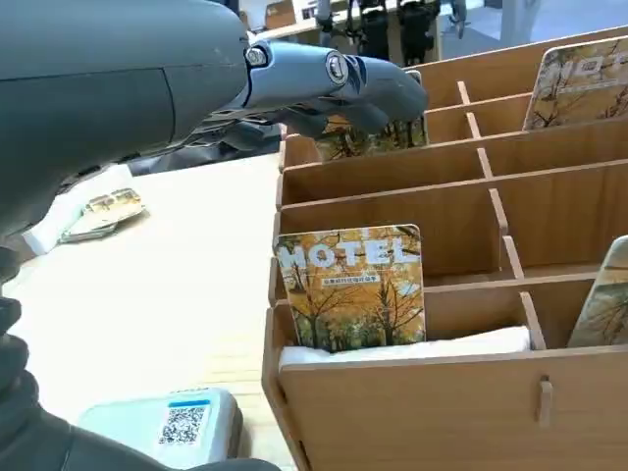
whether point (270, 373) is farther from the viewer than point (50, 393)
Write 1 for yes and 0 for no.
0
Compute the depth of the HOTEL card at (351, 287) in camera coordinates. A rough figure will do.
around 0.17 m
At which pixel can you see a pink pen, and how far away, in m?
not in frame
